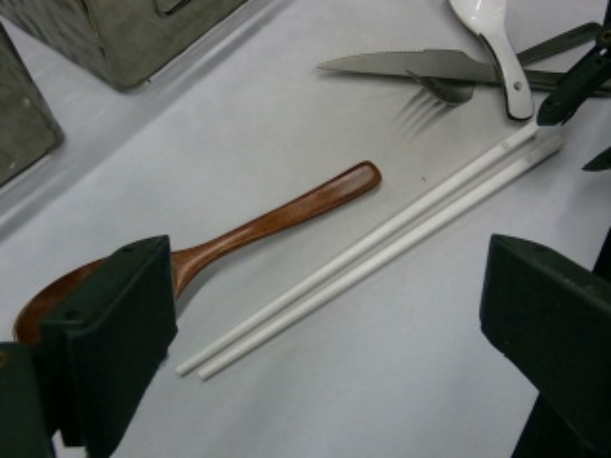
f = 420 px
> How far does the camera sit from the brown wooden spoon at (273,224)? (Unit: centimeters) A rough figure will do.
It's 20 centimeters away.
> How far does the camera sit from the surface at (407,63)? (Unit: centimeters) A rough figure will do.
It's 26 centimeters away.
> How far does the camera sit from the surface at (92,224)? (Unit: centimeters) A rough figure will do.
It's 20 centimeters away.
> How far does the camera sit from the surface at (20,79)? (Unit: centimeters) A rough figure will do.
It's 18 centimeters away.
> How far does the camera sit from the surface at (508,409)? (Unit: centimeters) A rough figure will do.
It's 18 centimeters away.
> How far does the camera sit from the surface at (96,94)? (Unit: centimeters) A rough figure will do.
It's 24 centimeters away.
